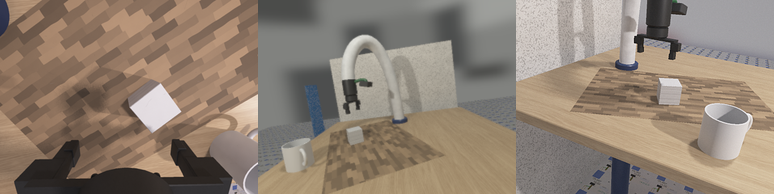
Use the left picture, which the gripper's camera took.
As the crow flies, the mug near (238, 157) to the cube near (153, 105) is 7.3 inches.
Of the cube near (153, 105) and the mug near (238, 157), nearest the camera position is the cube.
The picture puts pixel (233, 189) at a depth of 53.6 inches.
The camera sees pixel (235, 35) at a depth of 8.6 inches.
